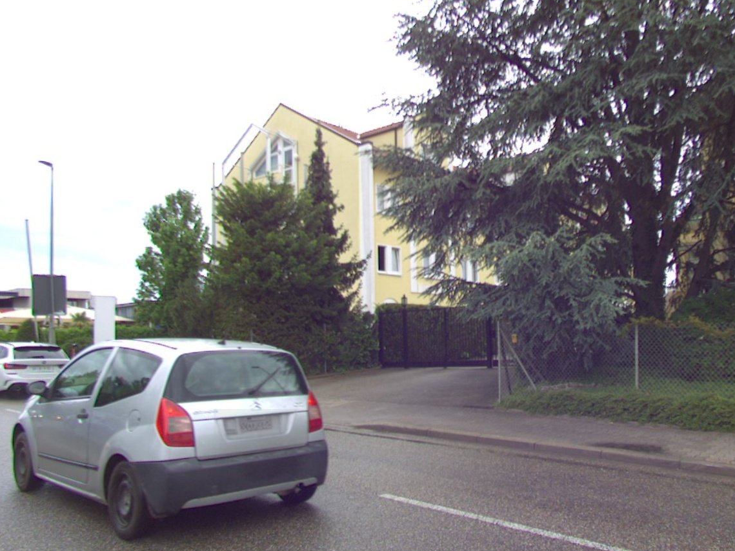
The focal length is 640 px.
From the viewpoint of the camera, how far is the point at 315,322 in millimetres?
20356

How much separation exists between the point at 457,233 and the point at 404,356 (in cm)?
1017

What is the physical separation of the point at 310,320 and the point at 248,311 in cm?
215

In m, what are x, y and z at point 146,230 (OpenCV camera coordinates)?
(-15.30, -3.00, 47.65)

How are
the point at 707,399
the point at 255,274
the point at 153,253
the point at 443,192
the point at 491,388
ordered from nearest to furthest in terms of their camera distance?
the point at 707,399, the point at 443,192, the point at 491,388, the point at 255,274, the point at 153,253

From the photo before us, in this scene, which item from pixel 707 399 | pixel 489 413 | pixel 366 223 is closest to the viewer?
pixel 707 399

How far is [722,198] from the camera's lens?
397 inches

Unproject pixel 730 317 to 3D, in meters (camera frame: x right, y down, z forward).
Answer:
(6.86, 0.75, 11.44)

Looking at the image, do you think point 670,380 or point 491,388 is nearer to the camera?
point 670,380

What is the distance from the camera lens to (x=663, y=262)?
561 inches

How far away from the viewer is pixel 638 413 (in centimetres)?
960

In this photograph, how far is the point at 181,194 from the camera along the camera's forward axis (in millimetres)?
48357

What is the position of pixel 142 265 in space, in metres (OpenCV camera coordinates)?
(-15.20, -0.61, 46.24)

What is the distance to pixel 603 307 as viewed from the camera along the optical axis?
9951 millimetres

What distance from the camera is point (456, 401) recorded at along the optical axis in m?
13.2

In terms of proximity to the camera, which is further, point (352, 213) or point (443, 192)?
point (352, 213)

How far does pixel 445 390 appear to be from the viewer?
15126mm

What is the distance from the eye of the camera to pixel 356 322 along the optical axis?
2113 centimetres

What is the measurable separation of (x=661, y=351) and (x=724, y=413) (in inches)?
240

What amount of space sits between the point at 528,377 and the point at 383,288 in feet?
68.8

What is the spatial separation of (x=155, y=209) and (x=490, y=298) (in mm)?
37786

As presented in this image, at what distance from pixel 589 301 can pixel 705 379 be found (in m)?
3.02
